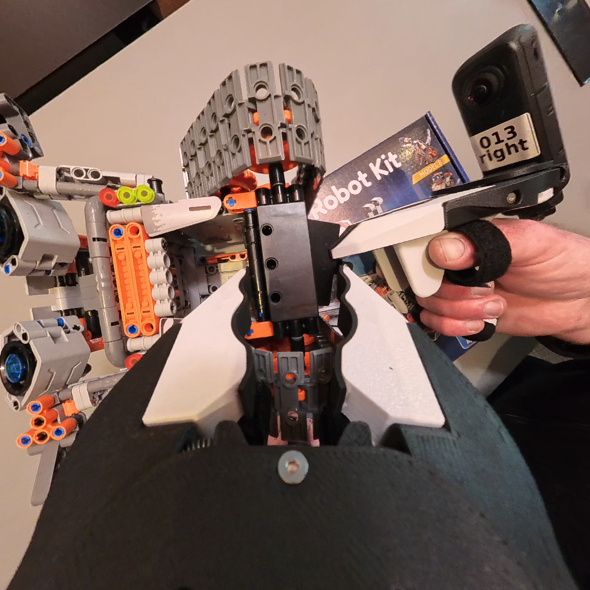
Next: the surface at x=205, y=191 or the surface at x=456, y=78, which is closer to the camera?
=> The surface at x=205, y=191.
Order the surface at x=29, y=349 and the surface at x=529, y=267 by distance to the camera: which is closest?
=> The surface at x=29, y=349.
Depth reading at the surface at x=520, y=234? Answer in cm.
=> 14.7 cm.
